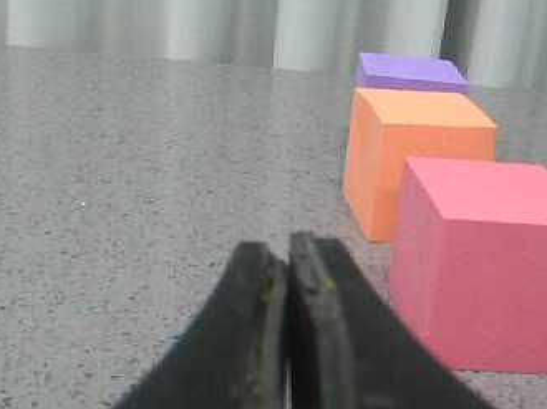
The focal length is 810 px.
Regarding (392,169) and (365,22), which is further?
(365,22)

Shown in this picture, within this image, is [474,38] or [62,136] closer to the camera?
[62,136]

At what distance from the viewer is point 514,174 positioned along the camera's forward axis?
0.33 metres

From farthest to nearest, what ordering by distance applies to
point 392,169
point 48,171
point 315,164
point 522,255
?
1. point 315,164
2. point 48,171
3. point 392,169
4. point 522,255

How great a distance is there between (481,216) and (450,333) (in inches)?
1.80

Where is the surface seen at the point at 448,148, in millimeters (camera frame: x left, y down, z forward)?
(-83, -27, 384)

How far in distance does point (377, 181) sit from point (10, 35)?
0.42 meters

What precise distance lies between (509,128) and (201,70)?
25.3 cm

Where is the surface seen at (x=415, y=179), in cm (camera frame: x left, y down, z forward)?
(-5.6, -1.0, 31.9)

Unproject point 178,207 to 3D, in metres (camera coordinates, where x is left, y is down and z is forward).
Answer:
(0.048, 0.001, 0.416)

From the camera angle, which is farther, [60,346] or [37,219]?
[37,219]

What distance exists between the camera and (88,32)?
0.72 m

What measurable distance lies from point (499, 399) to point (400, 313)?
57 millimetres

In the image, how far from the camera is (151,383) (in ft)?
0.27

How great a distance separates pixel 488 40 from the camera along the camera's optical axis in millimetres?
708

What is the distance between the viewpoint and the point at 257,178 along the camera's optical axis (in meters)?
0.46

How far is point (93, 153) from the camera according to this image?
475mm

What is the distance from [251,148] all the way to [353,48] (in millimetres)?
256

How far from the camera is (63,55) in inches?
26.58

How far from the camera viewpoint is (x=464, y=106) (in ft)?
1.35

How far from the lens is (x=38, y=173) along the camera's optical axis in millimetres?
439

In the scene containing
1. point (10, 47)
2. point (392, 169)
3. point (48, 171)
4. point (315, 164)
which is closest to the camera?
point (392, 169)

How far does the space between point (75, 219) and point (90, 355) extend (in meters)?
0.11
